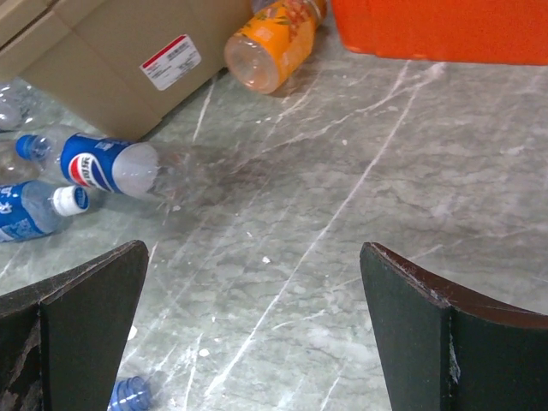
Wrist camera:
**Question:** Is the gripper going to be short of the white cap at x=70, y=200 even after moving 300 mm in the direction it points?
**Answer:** No

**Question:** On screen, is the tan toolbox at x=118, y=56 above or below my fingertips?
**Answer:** Above

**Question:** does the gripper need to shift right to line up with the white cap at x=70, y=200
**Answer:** No

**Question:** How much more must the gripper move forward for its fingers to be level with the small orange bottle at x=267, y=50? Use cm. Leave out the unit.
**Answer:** 23

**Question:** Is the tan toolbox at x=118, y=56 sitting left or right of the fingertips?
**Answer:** left

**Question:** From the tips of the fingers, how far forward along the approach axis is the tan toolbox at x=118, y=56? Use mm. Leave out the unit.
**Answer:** 227

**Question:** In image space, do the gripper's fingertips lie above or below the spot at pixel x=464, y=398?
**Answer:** Above

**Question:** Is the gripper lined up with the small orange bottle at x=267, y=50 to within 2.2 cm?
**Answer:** No

